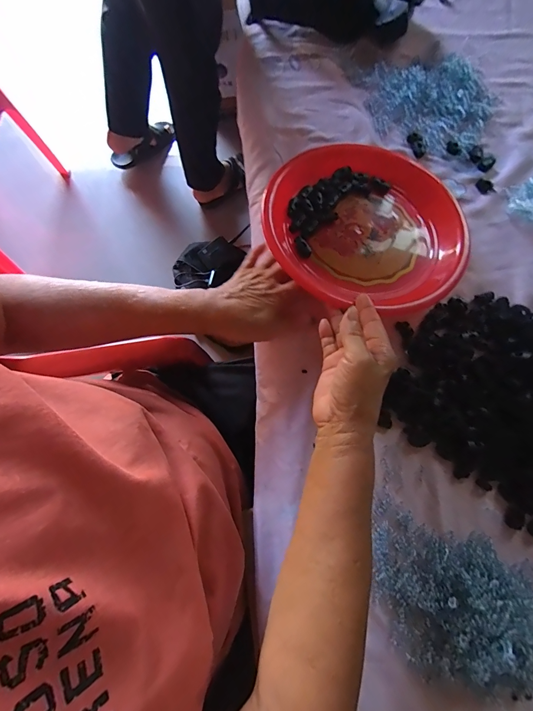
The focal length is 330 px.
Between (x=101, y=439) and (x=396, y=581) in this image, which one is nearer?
(x=101, y=439)

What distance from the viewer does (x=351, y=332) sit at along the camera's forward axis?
30.8 centimetres

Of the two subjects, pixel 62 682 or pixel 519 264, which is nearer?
pixel 62 682

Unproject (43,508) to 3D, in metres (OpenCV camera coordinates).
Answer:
(-0.127, 0.087, 0.188)

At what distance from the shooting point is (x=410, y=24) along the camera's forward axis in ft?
1.703

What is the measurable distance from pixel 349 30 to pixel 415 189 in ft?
0.976

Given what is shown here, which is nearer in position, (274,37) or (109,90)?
(274,37)

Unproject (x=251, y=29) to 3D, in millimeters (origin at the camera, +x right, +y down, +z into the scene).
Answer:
(-24, -528, 537)

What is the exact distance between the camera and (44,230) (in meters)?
1.042

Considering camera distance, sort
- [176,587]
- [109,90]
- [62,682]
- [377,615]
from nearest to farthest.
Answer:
[62,682] < [176,587] < [377,615] < [109,90]

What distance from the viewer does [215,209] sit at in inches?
40.93

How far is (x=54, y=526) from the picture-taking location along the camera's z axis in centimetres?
19.0

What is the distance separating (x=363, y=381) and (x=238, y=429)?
211 mm

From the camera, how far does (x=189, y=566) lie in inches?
10.04

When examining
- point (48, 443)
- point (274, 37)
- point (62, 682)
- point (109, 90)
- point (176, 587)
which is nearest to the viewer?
point (62, 682)

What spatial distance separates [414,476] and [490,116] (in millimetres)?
532

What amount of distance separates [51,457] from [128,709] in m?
0.138

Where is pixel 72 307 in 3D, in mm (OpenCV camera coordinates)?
(-193, -48, 330)

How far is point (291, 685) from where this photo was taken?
226mm

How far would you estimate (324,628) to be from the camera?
0.234 m

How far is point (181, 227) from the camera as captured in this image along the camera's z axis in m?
1.130

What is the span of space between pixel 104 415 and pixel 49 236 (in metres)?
1.048

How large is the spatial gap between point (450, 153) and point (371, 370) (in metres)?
0.402
